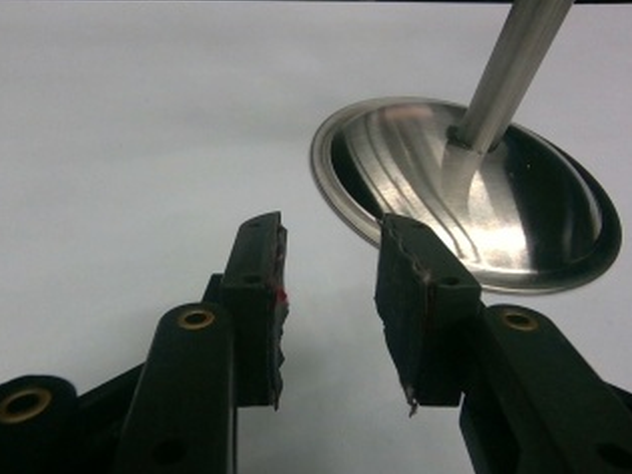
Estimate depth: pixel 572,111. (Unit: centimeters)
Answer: Somewhere near 29.6 cm.
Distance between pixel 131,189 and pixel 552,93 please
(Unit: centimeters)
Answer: 29.0 cm or so.
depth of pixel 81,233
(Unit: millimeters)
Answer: Roughly 157 mm from the viewpoint.
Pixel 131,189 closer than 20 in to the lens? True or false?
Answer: True.
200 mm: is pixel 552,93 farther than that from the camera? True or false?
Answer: True.
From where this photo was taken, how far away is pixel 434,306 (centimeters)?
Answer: Roughly 7.5 cm.
